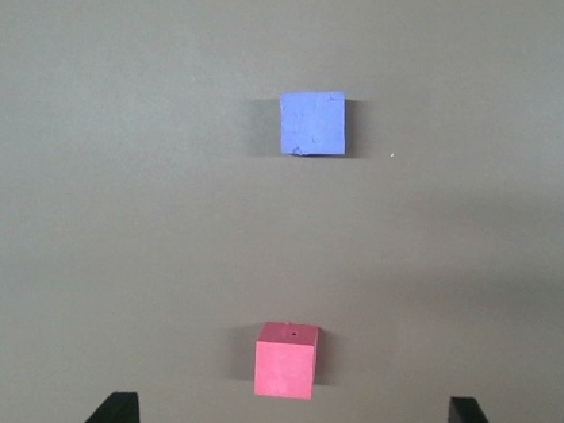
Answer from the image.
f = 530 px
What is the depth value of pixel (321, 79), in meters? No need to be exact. about 0.55 m
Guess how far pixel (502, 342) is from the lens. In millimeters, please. about 561 mm
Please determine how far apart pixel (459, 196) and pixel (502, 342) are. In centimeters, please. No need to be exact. about 17 cm
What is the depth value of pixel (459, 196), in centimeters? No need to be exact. about 55 cm
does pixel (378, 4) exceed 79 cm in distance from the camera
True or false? false
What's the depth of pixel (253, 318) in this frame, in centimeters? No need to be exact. about 59 cm
